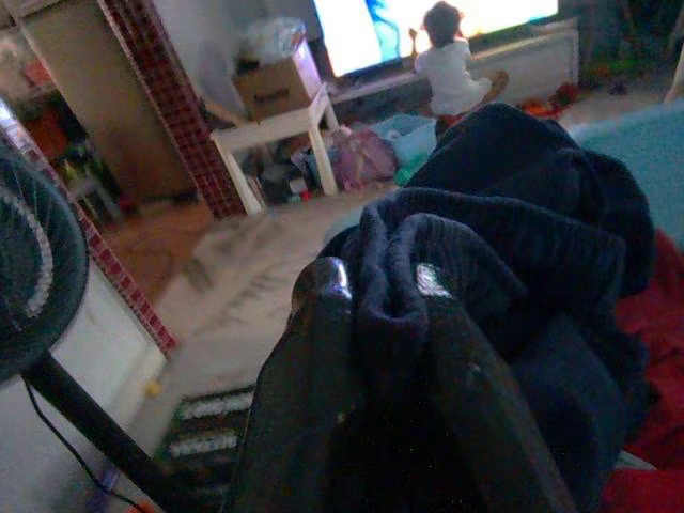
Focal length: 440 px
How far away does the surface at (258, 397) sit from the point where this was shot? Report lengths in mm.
The camera is 63 mm from the surface at (258, 397).
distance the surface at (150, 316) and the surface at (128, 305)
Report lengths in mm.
80 mm or so.
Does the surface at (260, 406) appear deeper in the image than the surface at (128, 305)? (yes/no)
No.
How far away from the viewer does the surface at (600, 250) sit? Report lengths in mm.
That's 141 mm.
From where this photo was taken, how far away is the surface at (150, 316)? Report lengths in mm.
Its depth is about 1285 mm.
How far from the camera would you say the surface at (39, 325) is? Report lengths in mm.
Its depth is about 455 mm.
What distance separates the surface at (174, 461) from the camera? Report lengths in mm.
Approximately 836 mm.
